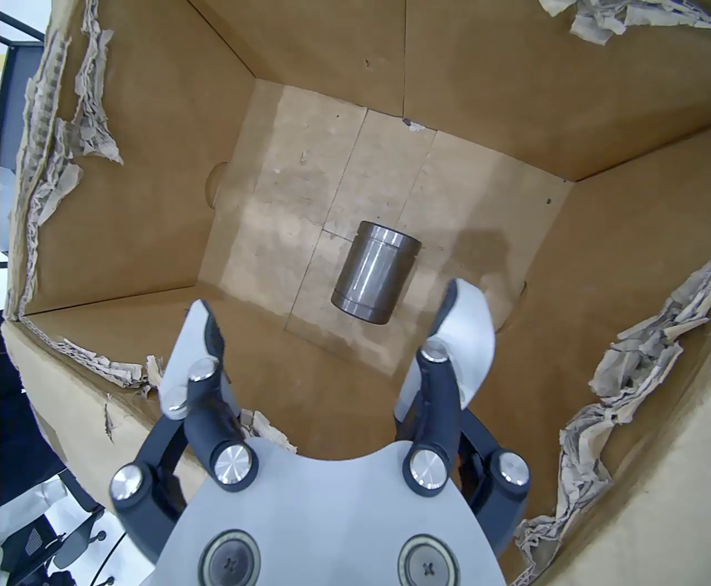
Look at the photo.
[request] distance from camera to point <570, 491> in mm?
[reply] 91
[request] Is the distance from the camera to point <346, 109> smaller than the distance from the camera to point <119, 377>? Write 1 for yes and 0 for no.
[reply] 0
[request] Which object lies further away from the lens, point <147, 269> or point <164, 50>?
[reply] point <147, 269>
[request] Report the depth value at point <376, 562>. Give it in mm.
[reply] 45
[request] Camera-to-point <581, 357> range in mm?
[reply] 116
